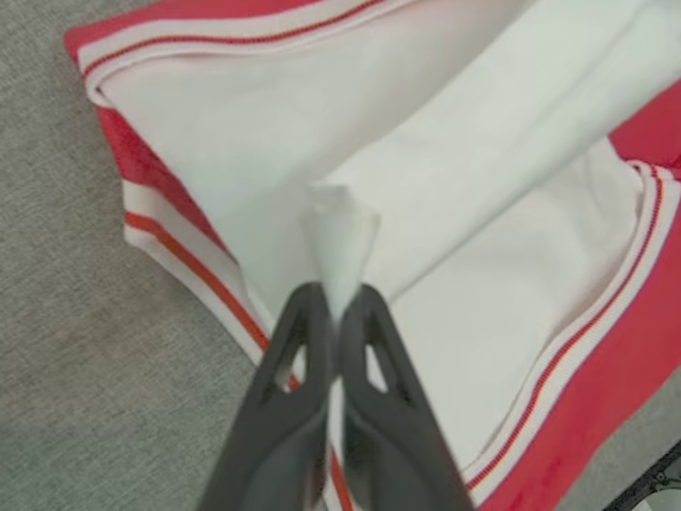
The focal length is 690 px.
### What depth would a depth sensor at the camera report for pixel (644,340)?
I'd say 24.6 cm.

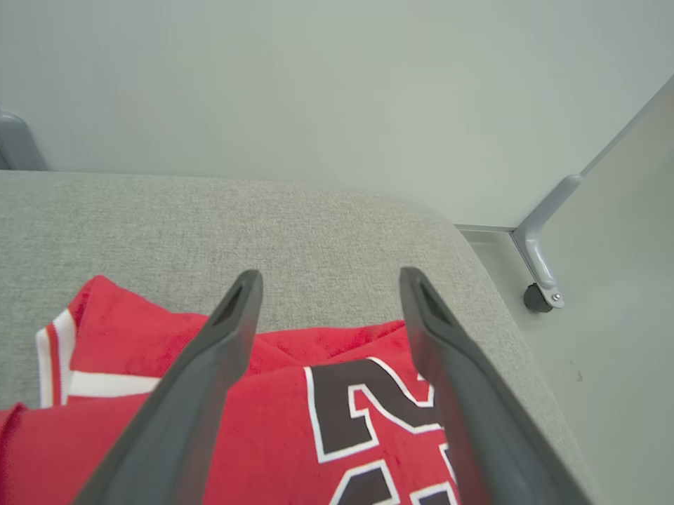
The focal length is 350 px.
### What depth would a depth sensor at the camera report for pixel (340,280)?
I'd say 25.4 cm.

